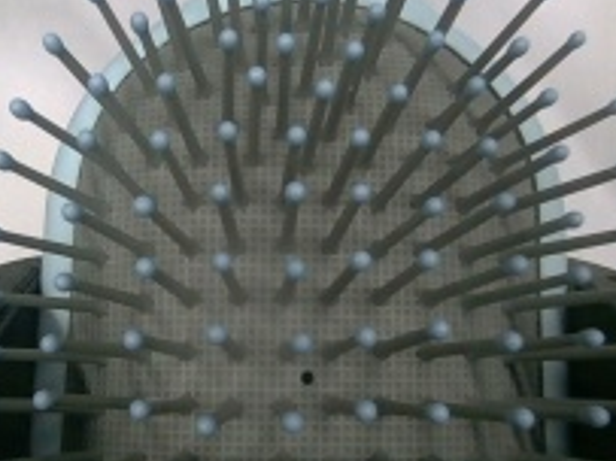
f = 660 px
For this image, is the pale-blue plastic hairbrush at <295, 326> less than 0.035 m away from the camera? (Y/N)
N
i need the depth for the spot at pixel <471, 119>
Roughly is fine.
0.09 m
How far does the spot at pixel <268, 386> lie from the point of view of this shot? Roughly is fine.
0.08 m
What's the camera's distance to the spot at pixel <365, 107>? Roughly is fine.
0.09 m
